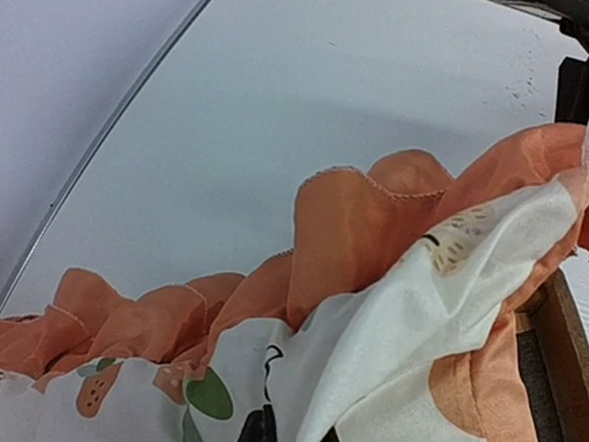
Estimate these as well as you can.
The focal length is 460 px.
Question: how far away is the point at (397,129) from the camera in this shot
Reply in plain English.
Answer: The camera is 42.2 cm from the point at (397,129).

Question: How far back from the point at (403,143) is the point at (257,49) along the optical axis? Reply in plain English.
Answer: Roughly 9.6 cm.

Question: camera to the point at (272,159) distance pls
Reply in plain English.
Answer: It's roughly 43.0 cm from the lens.

